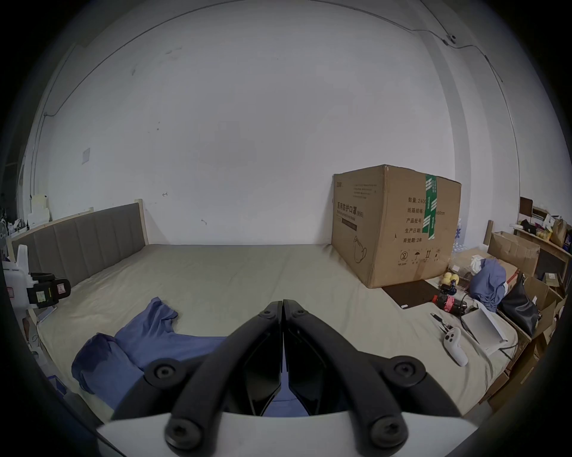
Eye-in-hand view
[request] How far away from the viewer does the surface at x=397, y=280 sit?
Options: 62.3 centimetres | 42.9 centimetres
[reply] 62.3 centimetres
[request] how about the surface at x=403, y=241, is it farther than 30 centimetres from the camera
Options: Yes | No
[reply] Yes
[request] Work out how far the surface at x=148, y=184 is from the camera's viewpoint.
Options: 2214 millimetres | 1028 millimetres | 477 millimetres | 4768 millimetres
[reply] 1028 millimetres
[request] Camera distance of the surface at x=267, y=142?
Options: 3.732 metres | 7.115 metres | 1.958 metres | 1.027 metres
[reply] 1.027 metres
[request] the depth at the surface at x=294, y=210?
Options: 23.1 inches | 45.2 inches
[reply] 45.2 inches
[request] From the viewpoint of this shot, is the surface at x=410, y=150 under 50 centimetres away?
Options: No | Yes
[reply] No
